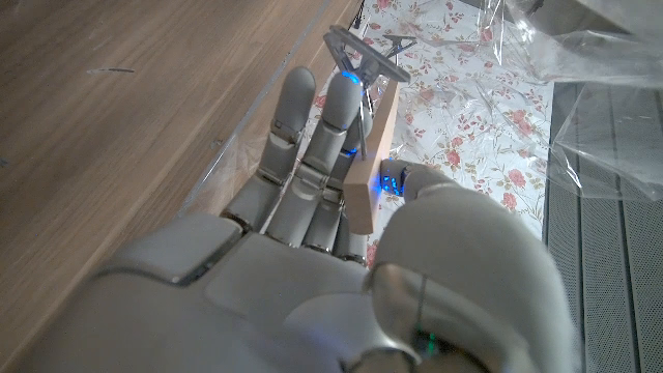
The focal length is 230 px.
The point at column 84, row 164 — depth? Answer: 0.211 m
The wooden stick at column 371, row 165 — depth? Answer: 0.120 m
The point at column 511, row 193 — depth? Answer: 0.780 m
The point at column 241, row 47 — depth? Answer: 0.349 m
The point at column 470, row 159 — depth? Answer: 0.805 m
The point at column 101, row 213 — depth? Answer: 0.243 m
